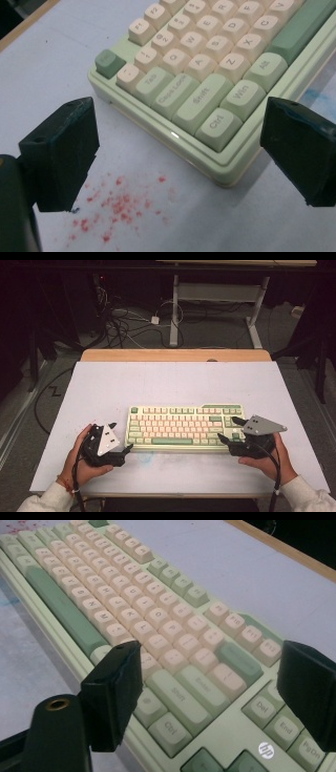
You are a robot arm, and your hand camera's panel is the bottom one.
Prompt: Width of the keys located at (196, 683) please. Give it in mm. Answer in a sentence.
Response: The width of the keys located at (196, 683) is 15 mm.

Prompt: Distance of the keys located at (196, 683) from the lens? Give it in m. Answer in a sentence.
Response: Seen from the camera, the keys located at (196, 683) lies at a depth of 0.165 m.

